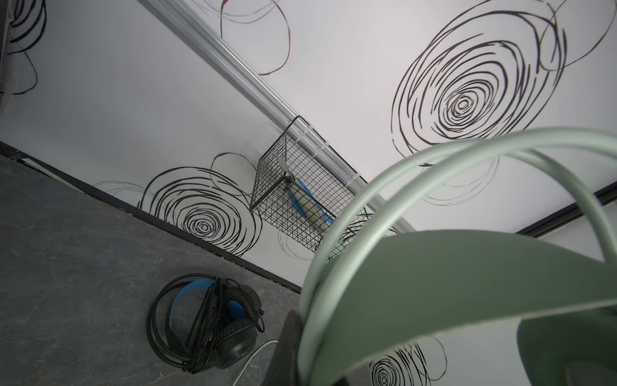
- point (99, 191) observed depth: 19.9 inches
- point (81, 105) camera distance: 16.5 inches
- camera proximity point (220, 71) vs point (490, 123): Point (220, 71)
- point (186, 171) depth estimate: 20.5 inches
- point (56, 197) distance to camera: 16.8 inches
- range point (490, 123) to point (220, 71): 22.6 inches
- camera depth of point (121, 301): 16.1 inches
